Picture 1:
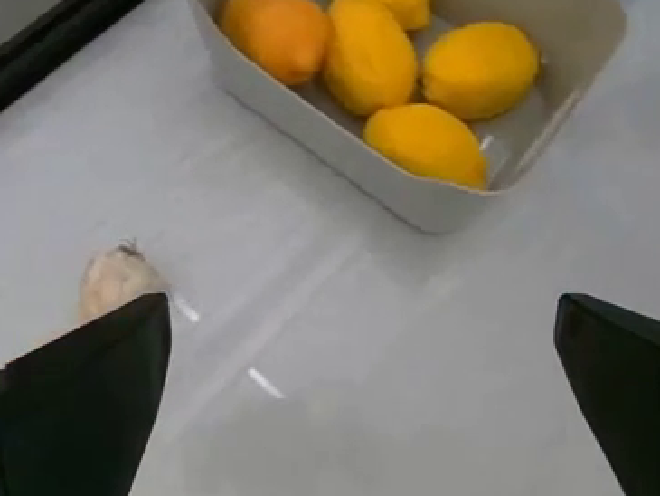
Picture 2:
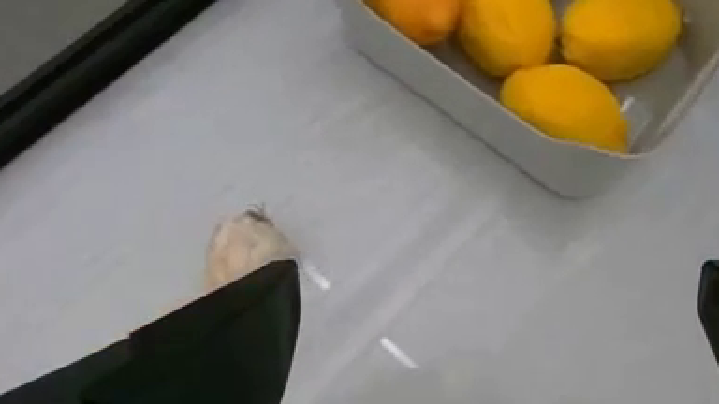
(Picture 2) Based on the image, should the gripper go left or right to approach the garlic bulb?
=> left
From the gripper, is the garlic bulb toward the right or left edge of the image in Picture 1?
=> left
